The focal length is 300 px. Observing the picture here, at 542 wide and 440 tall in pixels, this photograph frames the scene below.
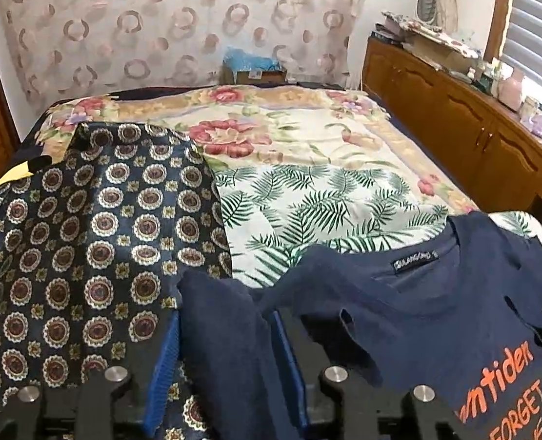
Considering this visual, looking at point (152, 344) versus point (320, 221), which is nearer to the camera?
point (152, 344)

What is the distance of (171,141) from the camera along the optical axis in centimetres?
18.9

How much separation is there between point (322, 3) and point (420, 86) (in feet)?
2.547

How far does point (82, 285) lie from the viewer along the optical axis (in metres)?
0.117

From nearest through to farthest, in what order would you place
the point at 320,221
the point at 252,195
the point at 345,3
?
1. the point at 320,221
2. the point at 252,195
3. the point at 345,3

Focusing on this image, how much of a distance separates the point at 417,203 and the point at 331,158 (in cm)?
28.1

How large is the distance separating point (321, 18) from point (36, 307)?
2024mm

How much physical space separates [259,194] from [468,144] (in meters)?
1.242

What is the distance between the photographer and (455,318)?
0.208 m

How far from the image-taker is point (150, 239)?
141 millimetres

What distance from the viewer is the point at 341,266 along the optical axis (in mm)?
221

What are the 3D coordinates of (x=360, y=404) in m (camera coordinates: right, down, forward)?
(0.024, 0.045, 0.062)

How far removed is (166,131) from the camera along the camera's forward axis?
0.627 feet

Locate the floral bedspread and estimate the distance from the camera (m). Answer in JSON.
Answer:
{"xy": [302, 150], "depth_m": 0.876}

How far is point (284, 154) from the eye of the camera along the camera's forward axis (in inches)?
32.81

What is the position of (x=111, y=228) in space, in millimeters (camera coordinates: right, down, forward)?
(-81, 4, 137)

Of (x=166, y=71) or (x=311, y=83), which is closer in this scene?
(x=166, y=71)

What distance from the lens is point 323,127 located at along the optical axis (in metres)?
1.010
